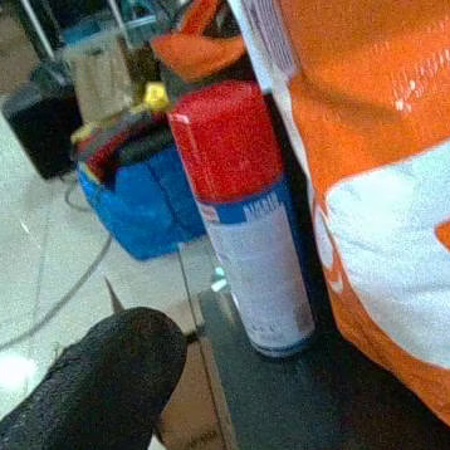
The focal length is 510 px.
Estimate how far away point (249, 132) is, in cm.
29.6
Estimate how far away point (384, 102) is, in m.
0.197
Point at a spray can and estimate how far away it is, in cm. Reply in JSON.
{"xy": [220, 125], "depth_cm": 28.9}
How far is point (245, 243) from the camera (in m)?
0.341
